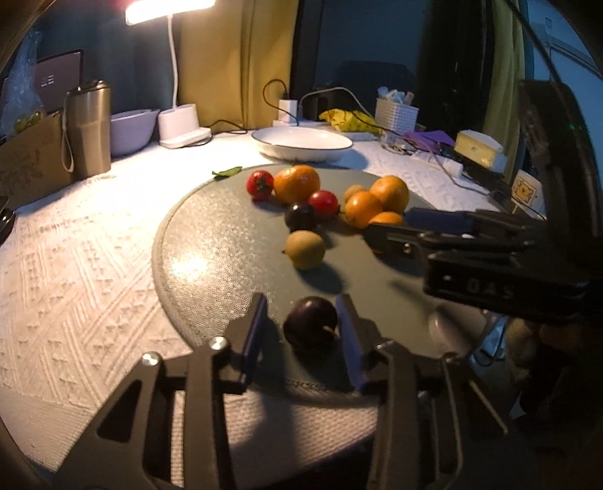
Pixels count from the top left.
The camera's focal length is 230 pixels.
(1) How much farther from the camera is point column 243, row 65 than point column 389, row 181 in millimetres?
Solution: 193
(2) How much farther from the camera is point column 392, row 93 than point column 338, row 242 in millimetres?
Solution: 314
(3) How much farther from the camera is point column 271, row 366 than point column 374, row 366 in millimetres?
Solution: 35
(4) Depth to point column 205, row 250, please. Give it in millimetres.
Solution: 166
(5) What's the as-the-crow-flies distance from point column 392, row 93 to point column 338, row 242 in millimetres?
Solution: 565
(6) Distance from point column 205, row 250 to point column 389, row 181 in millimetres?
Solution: 178
